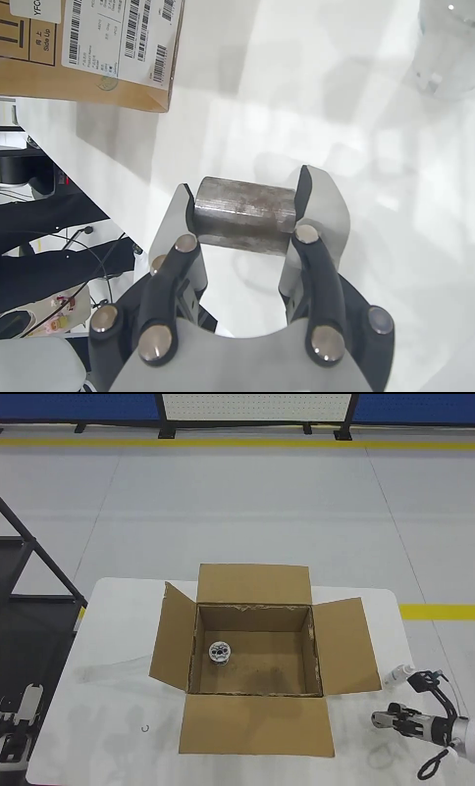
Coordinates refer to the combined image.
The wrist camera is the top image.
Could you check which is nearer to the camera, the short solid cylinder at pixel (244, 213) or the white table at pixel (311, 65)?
The short solid cylinder.
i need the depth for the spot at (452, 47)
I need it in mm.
Approximately 57 mm.
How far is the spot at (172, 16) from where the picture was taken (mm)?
Approximately 205 mm.
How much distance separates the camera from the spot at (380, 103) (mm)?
Approximately 132 mm.
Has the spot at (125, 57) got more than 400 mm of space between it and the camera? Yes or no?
No.
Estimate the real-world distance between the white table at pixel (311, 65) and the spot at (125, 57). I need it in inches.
Approximately 6.2 in.
